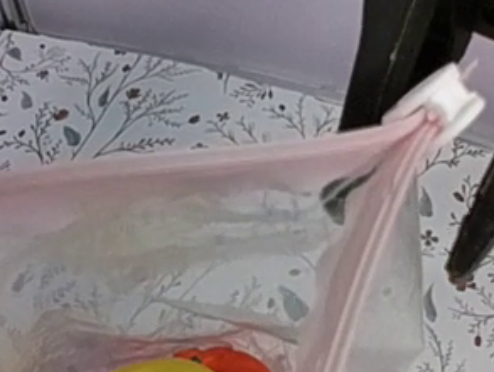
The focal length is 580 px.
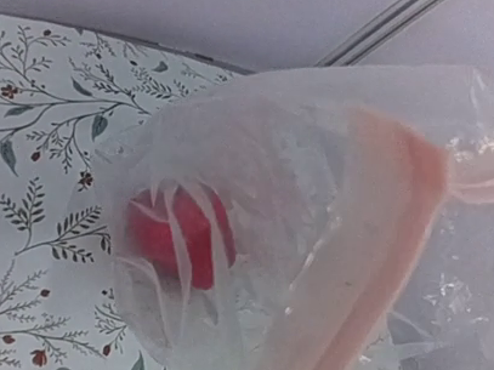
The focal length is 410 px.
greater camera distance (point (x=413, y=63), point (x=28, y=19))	point (x=413, y=63)
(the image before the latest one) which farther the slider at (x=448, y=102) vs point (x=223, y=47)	point (x=223, y=47)
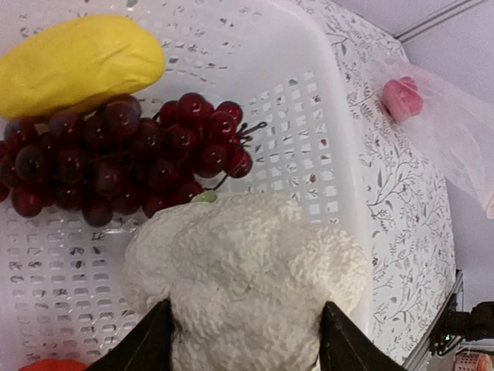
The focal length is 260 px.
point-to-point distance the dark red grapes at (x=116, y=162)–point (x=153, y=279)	7.3 cm
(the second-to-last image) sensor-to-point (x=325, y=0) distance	53.5 cm
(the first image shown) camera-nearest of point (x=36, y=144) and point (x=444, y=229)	point (x=444, y=229)
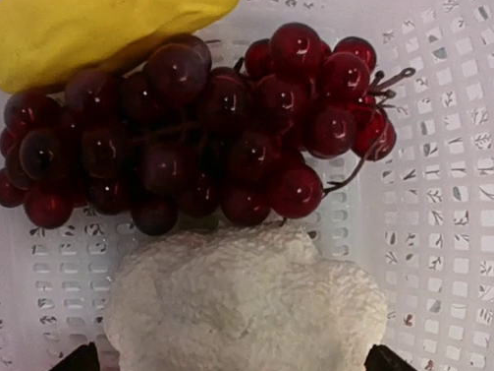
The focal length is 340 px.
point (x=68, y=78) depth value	11.1 cm
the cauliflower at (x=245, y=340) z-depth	9.5 cm
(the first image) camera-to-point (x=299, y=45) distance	58.2 cm
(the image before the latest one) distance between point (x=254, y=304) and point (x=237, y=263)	1.5 cm
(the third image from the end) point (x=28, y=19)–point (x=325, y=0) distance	38.3 cm
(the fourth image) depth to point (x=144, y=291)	11.0 cm
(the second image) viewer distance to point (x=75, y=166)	33.1 cm
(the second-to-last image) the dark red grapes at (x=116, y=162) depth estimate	13.4 cm
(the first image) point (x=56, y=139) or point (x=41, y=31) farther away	point (x=41, y=31)
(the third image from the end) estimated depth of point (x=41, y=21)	37.6 cm
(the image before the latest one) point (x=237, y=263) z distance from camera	8.4 cm
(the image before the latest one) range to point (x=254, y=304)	8.2 cm
